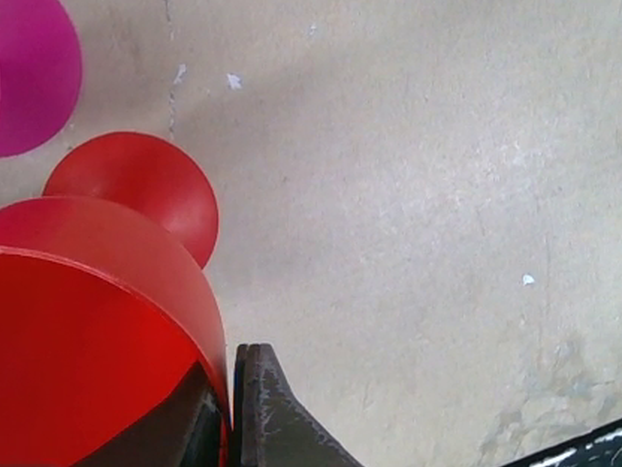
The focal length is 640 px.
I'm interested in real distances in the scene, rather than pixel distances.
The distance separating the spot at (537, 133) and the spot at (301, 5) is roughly 11.9cm.
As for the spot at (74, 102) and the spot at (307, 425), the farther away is the spot at (74, 102).
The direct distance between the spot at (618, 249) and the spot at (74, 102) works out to 25.6cm.
